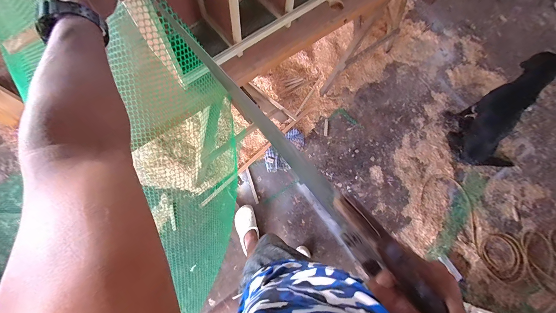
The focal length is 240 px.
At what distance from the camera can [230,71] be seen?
0.823 metres

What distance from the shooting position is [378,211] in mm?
1591

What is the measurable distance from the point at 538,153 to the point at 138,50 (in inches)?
105.66

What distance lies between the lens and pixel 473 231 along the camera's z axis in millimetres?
1591

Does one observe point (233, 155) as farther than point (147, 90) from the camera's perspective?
Yes

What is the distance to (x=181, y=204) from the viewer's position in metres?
1.540

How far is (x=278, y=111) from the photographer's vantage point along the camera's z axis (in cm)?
164.6

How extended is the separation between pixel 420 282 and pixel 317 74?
5.864 feet

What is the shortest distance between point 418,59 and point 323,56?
3.028 feet

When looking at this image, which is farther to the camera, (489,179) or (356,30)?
(489,179)

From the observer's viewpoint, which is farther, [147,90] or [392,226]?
[392,226]

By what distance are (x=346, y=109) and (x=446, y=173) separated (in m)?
0.846

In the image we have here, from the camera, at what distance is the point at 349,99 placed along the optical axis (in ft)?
6.221

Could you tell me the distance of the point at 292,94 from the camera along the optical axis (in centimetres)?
175.1

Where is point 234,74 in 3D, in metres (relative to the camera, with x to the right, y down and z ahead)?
(-0.150, -0.284, 0.836)

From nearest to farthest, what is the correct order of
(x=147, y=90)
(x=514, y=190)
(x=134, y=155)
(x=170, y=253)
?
(x=147, y=90), (x=170, y=253), (x=134, y=155), (x=514, y=190)

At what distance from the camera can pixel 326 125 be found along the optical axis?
178.1 centimetres

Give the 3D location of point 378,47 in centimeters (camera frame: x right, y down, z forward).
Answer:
(86.6, -93.8, 207.5)

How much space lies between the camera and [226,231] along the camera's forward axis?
1506 millimetres

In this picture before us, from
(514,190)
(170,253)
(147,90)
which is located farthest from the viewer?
(514,190)

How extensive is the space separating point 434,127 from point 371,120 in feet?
1.676

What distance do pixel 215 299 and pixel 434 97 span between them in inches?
86.30

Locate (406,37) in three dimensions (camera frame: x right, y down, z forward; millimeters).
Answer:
(1175, -1084, 2188)
